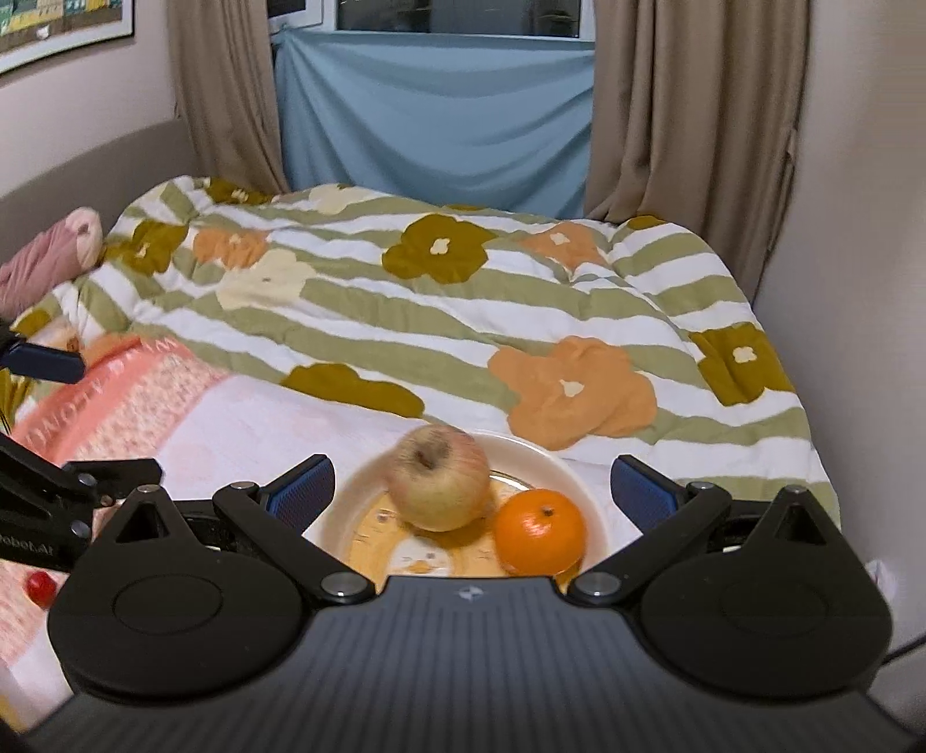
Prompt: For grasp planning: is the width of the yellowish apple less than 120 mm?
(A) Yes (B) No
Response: A

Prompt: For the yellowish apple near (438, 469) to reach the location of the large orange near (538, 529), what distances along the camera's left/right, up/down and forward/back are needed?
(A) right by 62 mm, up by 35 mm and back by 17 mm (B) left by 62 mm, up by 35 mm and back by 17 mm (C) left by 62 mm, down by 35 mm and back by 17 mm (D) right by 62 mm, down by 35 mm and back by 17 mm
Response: D

